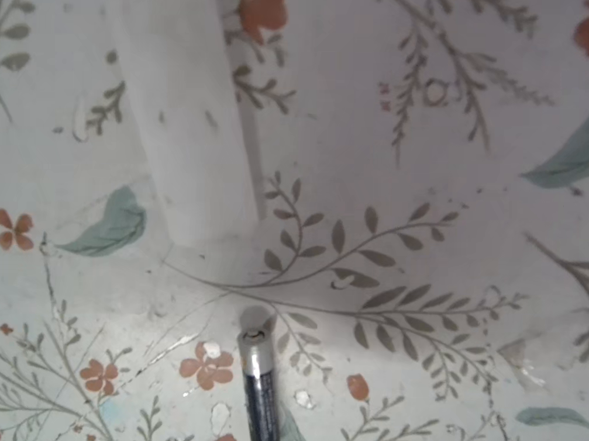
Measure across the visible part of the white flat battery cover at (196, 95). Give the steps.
True size ≈ 2.5 cm
Edges: (132, 109), (233, 88)
Size in the image = √((233 − 132)² + (109 − 88)²) = 103 px
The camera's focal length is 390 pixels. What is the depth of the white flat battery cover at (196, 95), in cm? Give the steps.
Distance from the camera = focal length × true size / size in the image = 390 × 2.5 / 103 = 9.5 cm
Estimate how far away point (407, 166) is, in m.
0.102
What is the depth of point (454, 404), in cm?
12.4
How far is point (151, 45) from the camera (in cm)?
8.7
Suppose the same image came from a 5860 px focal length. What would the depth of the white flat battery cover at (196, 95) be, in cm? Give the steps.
Distance from the camera = focal length × true size / size in the image = 5860 × 2.5 / 103 = 142.2 cm
